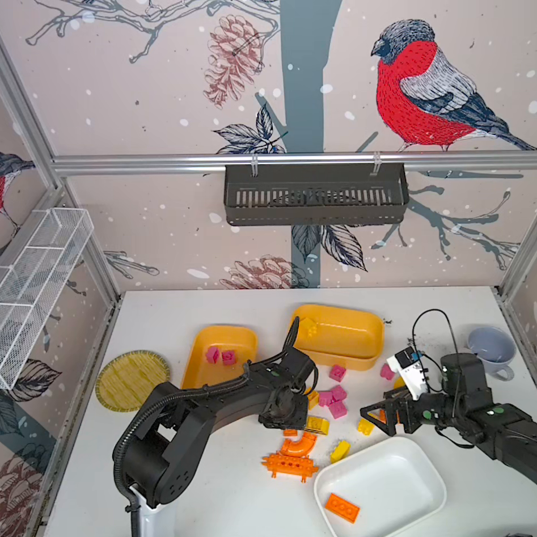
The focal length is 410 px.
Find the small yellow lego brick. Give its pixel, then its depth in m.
(341, 451), 0.892 m
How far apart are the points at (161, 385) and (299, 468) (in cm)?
44.4
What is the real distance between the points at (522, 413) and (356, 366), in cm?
47.2
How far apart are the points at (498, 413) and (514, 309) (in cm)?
76.3
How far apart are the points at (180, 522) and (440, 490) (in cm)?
52.1
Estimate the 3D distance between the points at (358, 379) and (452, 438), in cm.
33.4
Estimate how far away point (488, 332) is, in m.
1.051
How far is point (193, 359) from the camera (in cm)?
102.7
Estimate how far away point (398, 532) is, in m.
0.757
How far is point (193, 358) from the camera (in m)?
1.031
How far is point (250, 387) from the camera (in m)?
0.648
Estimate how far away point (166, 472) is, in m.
0.498
